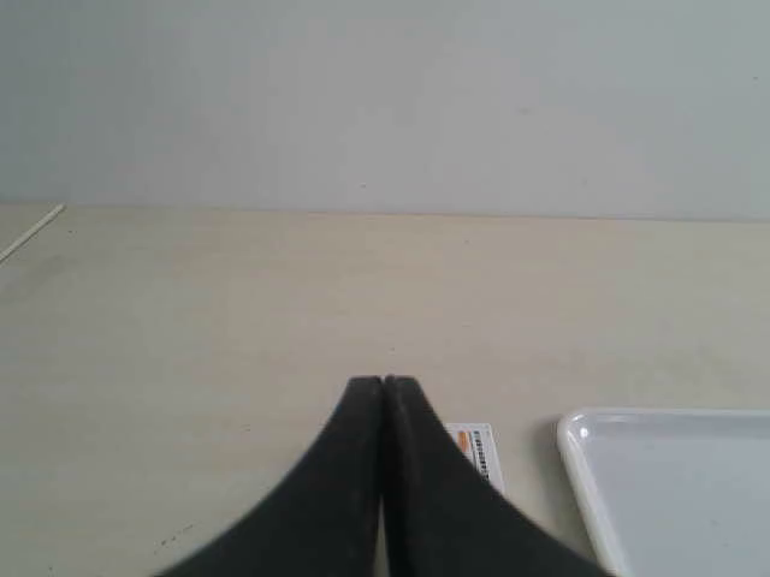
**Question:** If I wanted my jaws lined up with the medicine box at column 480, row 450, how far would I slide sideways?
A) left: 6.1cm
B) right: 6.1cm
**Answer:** B

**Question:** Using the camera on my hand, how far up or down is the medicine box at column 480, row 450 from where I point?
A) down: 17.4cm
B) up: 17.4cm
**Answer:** A

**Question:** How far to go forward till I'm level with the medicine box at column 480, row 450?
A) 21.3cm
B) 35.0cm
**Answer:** A

